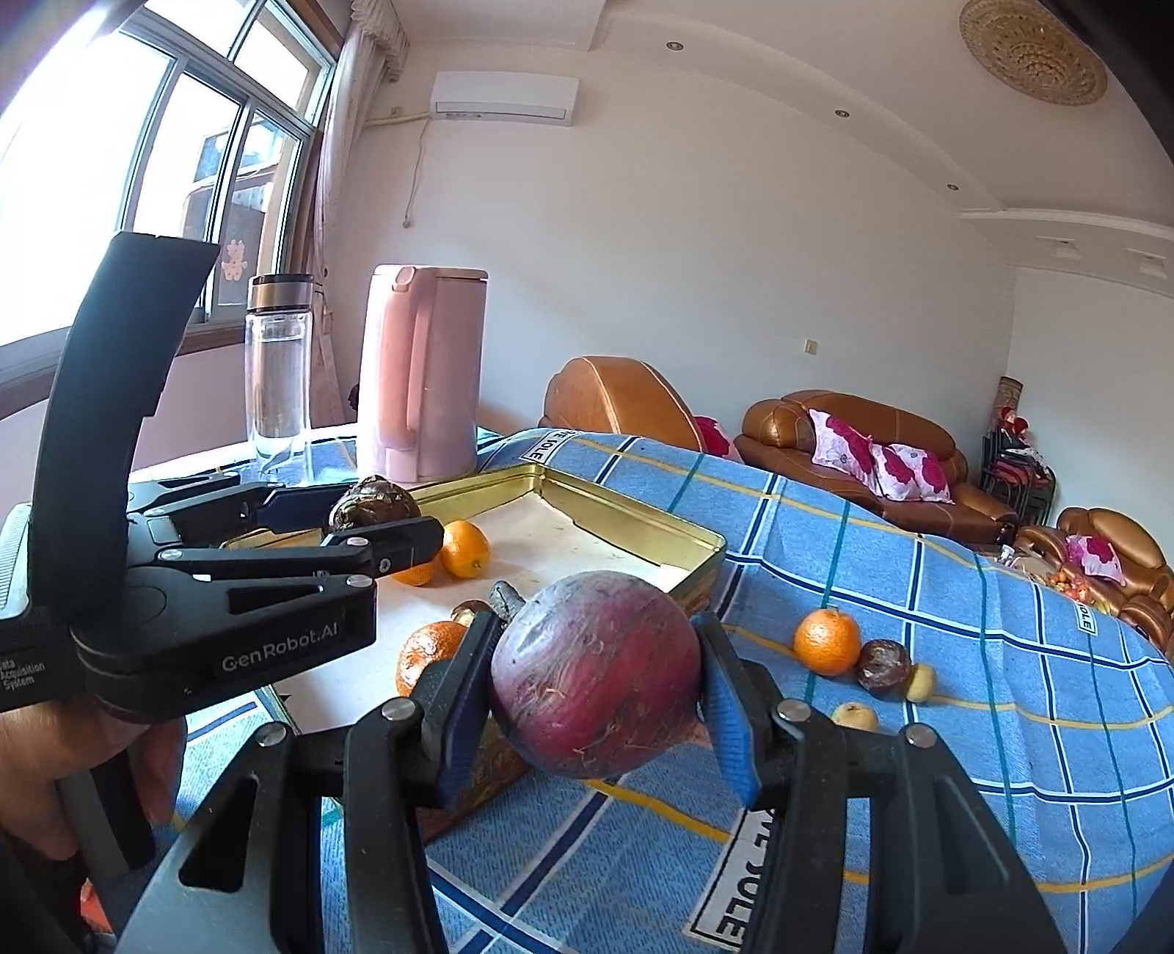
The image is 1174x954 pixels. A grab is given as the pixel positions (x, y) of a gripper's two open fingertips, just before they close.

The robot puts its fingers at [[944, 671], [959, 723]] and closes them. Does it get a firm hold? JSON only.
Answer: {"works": false, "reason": "misses"}

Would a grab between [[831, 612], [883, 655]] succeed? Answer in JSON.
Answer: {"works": false, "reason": "finger_hits_object"}

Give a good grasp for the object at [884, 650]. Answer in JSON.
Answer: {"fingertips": [[793, 629], [850, 677]]}

